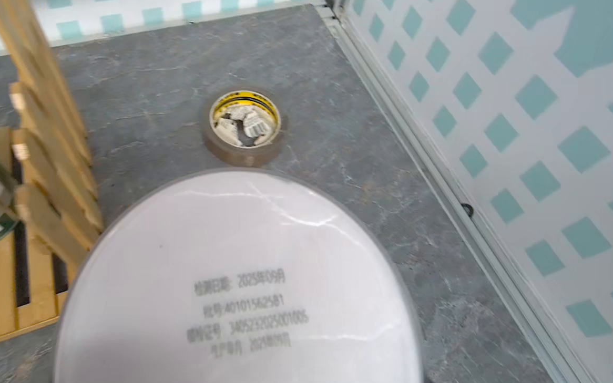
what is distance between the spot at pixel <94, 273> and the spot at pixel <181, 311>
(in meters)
0.025 m.
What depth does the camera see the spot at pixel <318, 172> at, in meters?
0.416 m.
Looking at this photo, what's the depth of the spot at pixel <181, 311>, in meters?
0.082 m.
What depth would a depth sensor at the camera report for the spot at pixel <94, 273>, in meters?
0.082 m.
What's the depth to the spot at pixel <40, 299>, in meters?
0.259 m.
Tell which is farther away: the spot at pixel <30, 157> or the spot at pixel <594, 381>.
The spot at pixel <594, 381>.
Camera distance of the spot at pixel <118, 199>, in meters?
0.340 m.
